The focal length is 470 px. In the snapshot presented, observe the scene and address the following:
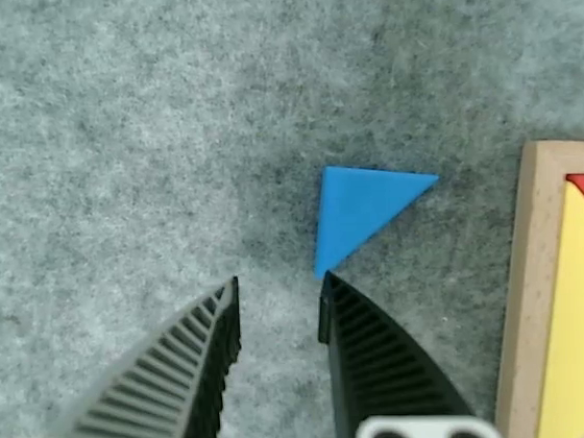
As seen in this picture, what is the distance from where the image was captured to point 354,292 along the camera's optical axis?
4.66 inches

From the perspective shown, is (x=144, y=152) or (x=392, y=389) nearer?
(x=392, y=389)

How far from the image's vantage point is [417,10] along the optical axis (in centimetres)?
13.2

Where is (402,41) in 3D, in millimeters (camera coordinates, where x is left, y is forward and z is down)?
(-30, 133, -49)

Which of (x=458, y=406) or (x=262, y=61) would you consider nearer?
(x=458, y=406)

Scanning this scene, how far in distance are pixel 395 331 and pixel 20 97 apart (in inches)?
4.42

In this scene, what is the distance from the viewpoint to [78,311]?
0.135m

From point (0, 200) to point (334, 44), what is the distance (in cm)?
10.1

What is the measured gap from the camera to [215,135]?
0.131m

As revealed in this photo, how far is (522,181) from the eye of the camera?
139 millimetres

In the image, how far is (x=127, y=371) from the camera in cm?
9.0

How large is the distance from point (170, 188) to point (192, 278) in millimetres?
27

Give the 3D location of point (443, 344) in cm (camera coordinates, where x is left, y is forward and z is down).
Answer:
(-4.7, 14.7, 3.9)

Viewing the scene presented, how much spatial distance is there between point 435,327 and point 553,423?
44 mm

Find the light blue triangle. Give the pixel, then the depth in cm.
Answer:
(360,211), 13.1 cm

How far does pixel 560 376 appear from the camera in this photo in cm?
14.1

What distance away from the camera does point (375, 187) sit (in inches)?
5.15
